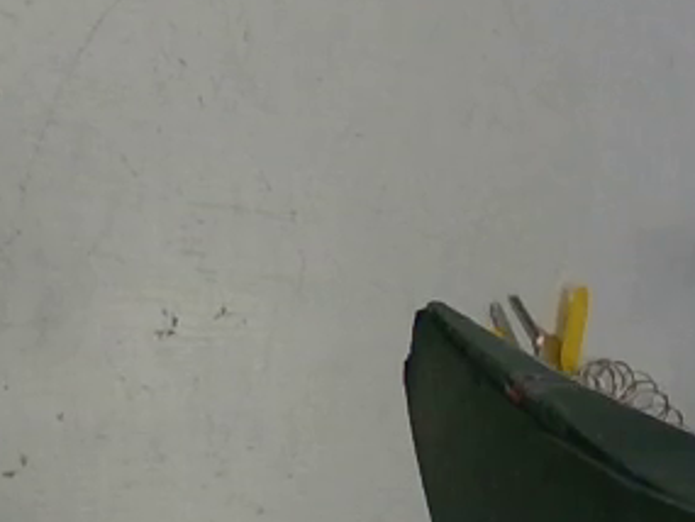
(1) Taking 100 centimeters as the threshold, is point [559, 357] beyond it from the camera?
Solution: no
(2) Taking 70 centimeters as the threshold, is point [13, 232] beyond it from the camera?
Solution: no
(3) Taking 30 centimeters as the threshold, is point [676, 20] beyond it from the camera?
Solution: yes
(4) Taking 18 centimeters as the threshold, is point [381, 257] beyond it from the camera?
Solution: yes
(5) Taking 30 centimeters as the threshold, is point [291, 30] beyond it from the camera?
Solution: yes
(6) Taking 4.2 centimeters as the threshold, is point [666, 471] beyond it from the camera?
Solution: yes
